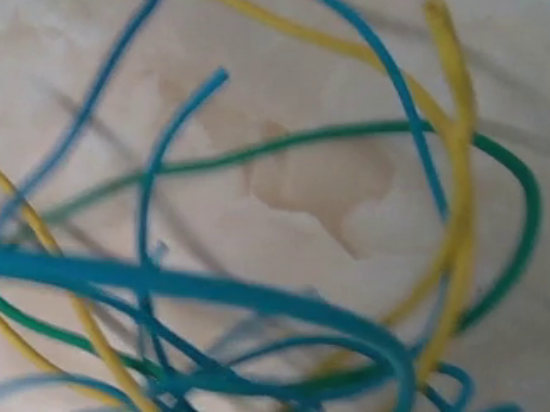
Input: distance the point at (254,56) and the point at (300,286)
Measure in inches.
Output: 3 inches
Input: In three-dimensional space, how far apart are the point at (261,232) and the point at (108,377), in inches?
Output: 2 inches
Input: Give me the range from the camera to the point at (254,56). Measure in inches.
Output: 7 inches
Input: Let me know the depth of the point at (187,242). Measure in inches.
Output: 7 inches
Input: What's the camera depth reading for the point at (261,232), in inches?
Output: 7 inches
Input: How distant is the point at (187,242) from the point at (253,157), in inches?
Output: 1 inch
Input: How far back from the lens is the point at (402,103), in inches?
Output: 7 inches
